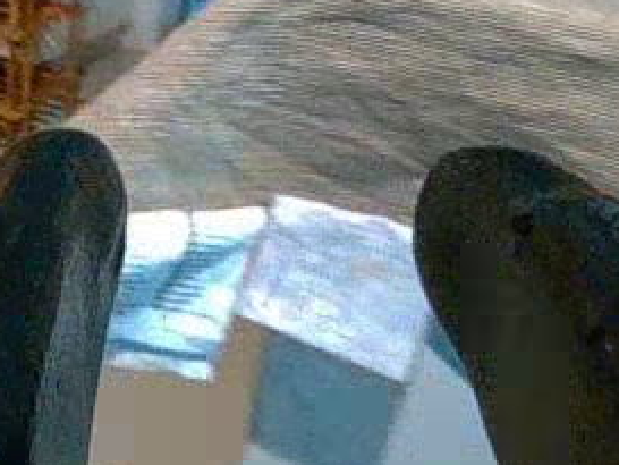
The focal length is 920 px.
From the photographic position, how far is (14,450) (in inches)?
2.29

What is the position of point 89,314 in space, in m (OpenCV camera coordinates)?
(-0.020, 0.007, 0.082)

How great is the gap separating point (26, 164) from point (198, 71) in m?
0.222

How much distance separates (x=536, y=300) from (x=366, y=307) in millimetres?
246

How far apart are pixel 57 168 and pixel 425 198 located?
4.3 centimetres

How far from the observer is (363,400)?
1.259 ft

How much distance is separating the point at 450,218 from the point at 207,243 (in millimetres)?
227

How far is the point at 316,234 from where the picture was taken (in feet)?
1.081

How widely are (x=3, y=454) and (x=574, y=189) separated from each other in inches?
2.18

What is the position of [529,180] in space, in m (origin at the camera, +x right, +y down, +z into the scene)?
(0.021, -0.005, 0.090)

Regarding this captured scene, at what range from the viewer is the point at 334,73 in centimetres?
30.5

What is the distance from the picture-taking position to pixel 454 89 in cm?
29.7

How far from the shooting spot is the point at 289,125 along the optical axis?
0.315 metres

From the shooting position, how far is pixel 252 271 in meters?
0.332

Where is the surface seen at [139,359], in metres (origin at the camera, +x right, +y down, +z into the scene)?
(-0.060, 0.044, 0.327)

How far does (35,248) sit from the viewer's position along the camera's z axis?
72mm

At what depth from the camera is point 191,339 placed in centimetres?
33.2

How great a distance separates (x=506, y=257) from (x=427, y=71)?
218 mm
